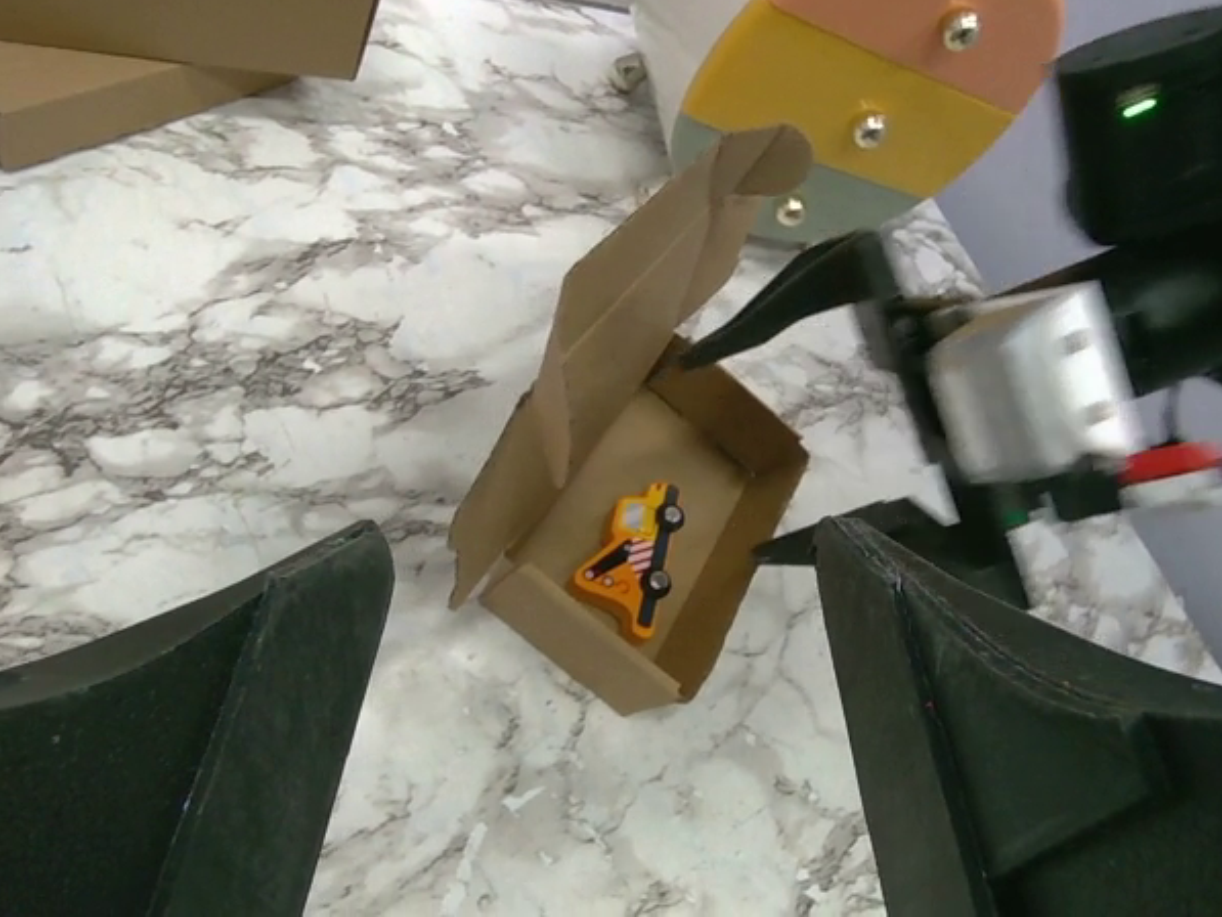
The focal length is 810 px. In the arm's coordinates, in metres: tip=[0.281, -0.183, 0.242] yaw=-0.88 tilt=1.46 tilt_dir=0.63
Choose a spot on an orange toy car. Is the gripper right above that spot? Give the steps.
Orange toy car: at (623, 580)
Going straight down, the gripper lands at: (346, 756)
Error right in the image ≈ 0.113 m
Error up in the image ≈ 0.090 m
Image right, in the arm's axes = (cos(yaw), sin(yaw)) = (cos(-0.88), sin(-0.88)) = (0.637, -0.771)
Image up, in the arm's axes = (-sin(yaw), cos(yaw)) = (0.771, 0.637)
Move = error right × image right + error up × image up = 0.113 × (0.637, -0.771) + 0.090 × (0.771, 0.637) = (0.141, -0.030) m
New position = tip + move = (0.281, -0.183) + (0.141, -0.030) = (0.422, -0.213) m
Length of the move = √(0.141² + (-0.030)²) = 0.144 m
Lined up (within 0.02 m)? 0.144 ≥ 0.02, so no
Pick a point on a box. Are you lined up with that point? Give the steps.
Box: at (281, 5)
Going straight down, the gripper lands at: (346, 756)
Error right in the image ≈ -0.108 m
Error up in the image ≈ 0.317 m
Image right, in the arm's axes = (cos(yaw), sin(yaw)) = (cos(-0.88), sin(-0.88)) = (0.637, -0.771)
Image up, in the arm's axes = (-sin(yaw), cos(yaw)) = (0.771, 0.637)
Move = error right × image right + error up × image up = -0.108 × (0.637, -0.771) + 0.317 × (0.771, 0.637) = (0.176, 0.285) m
New position = tip + move = (0.281, -0.183) + (0.176, 0.285) = (0.457, 0.102) m
Length of the move = √(0.176² + 0.285²) = 0.335 m
Lined up (within 0.02 m)? 0.335 ≥ 0.02, so no
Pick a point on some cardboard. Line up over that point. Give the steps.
Cardboard: at (54, 103)
Going straight down, the gripper lands at: (346, 756)
Error right in the image ≈ -0.181 m
Error up in the image ≈ 0.251 m
Image right, in the arm's axes = (cos(yaw), sin(yaw)) = (cos(-0.88), sin(-0.88)) = (0.637, -0.771)
Image up, in the arm's axes = (-sin(yaw), cos(yaw)) = (0.771, 0.637)
Move = error right × image right + error up × image up = -0.181 × (0.637, -0.771) + 0.251 × (0.771, 0.637) = (0.078, 0.299) m
New position = tip + move = (0.281, -0.183) + (0.078, 0.299) = (0.359, 0.116) m
Length of the move = √(0.078² + 0.299²) = 0.309 m
Lined up already (within 0.02 m)? 0.309 ≥ 0.02, so no
